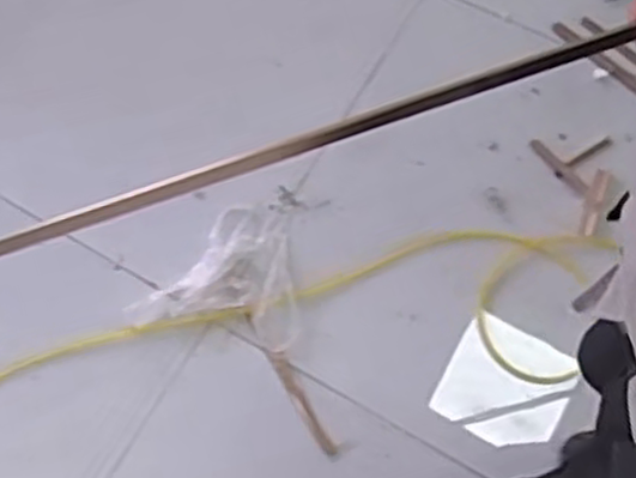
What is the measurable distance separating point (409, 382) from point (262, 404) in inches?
9.20

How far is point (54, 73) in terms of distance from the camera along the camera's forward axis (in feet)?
5.44

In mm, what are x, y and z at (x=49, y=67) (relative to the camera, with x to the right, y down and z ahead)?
(-528, -337, 1658)

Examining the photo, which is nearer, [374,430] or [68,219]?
[68,219]

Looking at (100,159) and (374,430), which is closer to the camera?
(374,430)

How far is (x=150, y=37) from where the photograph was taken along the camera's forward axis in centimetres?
167.9

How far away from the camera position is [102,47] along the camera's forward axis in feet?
5.54

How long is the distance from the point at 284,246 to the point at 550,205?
1.514ft

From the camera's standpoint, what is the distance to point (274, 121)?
1675 mm

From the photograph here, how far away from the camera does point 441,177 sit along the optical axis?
1.51m

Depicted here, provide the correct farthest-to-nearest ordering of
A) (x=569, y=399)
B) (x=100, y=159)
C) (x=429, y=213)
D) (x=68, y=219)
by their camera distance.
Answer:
(x=100, y=159) > (x=429, y=213) > (x=569, y=399) > (x=68, y=219)

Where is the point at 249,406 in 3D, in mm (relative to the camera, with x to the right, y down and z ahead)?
(-107, 262, 1354)

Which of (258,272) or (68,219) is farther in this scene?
(258,272)

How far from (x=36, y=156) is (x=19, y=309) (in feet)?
1.16

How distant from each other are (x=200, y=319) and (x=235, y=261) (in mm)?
111

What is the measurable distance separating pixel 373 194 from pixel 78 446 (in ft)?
2.08

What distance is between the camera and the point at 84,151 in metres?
1.64

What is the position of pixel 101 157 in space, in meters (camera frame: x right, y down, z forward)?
(-0.421, -0.158, 1.646)

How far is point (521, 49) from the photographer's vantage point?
1.66 m

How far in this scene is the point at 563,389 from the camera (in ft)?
4.40

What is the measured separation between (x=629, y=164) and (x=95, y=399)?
0.98 metres

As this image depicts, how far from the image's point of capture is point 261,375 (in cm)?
137.0

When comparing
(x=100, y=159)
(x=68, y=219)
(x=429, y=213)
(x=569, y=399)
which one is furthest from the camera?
(x=100, y=159)
